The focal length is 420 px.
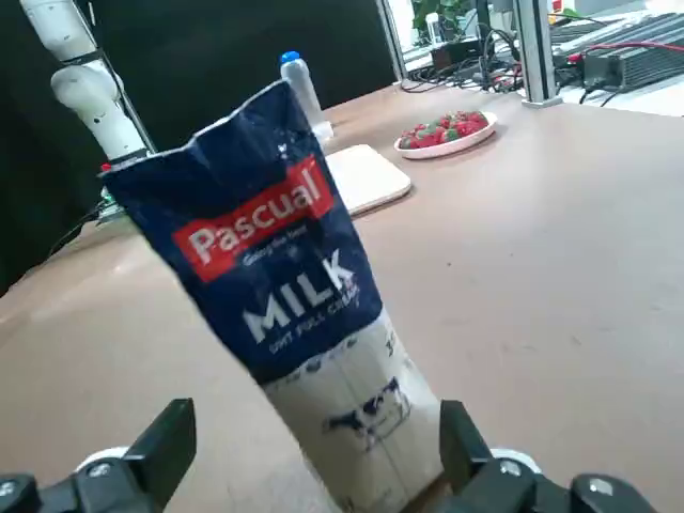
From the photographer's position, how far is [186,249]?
136 millimetres

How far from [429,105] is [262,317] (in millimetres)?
1112

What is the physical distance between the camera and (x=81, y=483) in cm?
9.4

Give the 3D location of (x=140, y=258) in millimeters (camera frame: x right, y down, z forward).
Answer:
(-375, 0, 761)

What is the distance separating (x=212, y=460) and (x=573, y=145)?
0.550 metres

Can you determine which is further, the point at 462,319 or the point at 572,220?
the point at 572,220

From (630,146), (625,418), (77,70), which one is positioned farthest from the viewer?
(77,70)

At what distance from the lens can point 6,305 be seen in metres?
0.779

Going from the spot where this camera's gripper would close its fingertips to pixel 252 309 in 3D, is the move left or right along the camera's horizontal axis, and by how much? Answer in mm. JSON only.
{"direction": "left", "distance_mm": 23}

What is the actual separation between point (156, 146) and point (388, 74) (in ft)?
3.364

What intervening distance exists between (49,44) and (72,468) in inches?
44.58

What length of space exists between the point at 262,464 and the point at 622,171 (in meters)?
0.447

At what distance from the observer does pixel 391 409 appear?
0.176 metres

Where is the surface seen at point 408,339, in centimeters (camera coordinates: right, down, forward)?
(5.0, 6.2, 31.7)

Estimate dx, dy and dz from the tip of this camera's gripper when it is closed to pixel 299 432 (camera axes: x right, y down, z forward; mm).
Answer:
(-9, 17, 14)

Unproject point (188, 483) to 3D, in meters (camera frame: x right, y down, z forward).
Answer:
(-0.100, 0.145, 0.265)

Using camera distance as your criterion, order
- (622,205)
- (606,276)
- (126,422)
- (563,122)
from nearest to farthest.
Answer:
(606,276)
(126,422)
(622,205)
(563,122)

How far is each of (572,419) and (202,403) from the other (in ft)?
0.860

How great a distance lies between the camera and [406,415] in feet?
0.595

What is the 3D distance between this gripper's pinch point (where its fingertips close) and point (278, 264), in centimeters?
5.5

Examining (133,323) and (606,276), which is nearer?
(606,276)

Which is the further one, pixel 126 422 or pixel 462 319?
pixel 126 422

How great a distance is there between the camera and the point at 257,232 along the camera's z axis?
0.468 feet

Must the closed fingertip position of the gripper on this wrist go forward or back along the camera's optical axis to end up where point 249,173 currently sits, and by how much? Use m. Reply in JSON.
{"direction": "back", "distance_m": 0.019}

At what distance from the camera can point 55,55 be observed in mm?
1067

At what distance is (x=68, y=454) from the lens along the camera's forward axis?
33.0 centimetres

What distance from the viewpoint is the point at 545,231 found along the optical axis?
38.3 cm
